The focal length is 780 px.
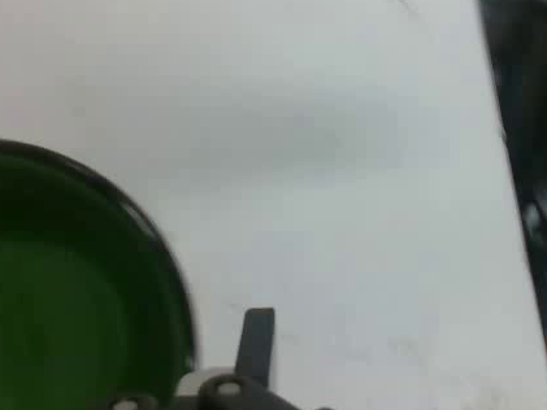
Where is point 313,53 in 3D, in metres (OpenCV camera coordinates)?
(0.018, -0.068, 0.352)

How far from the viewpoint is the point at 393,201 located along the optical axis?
0.35 m

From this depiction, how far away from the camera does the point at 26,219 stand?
300 mm

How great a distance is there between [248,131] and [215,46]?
4.1cm

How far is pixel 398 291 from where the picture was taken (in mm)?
345

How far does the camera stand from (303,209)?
0.34 m

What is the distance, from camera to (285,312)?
13.19 inches

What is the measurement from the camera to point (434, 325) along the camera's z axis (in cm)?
34.6

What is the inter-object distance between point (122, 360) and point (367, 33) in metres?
0.18

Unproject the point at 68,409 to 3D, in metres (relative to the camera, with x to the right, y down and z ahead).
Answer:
(-0.076, 0.076, 0.300)

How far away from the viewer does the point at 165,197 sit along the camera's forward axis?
13.18 inches

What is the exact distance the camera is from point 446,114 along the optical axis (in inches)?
14.13

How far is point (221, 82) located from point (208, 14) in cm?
3.1

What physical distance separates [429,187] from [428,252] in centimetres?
3.0

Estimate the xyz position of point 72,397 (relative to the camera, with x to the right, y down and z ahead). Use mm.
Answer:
(-75, 72, 301)

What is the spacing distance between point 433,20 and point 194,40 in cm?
11.2

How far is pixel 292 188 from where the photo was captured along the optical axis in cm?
34.3

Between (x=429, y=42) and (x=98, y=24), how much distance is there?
14.9 centimetres
